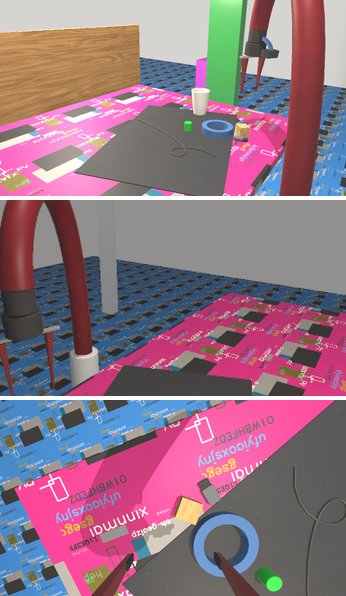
the cylinder at (269,579) to the plug at (209,491) straight line: 17.8 centimetres
the plug at (209,491) z distance from camera: 26.8 centimetres
the block at (188,510) z-depth: 24.7 centimetres
point-to-point distance the spot at pixel (212,540)–the block at (188,510): 8.5 centimetres
spatial distance the spot at pixel (188,445) to the spot at pixel (100,400): 103.9 centimetres
estimated depth of the spot at pixel (289,406): 26.6 centimetres
